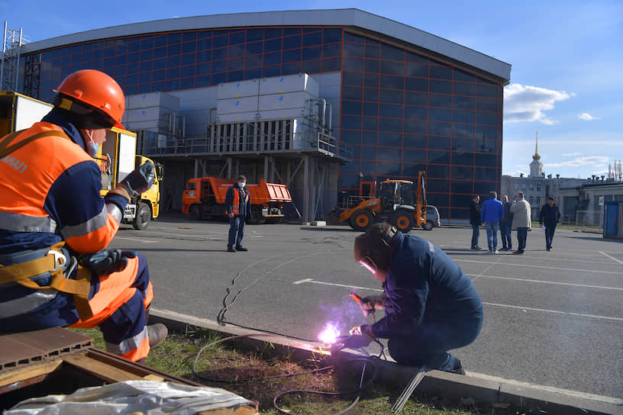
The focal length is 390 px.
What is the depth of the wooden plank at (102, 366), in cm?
176.3
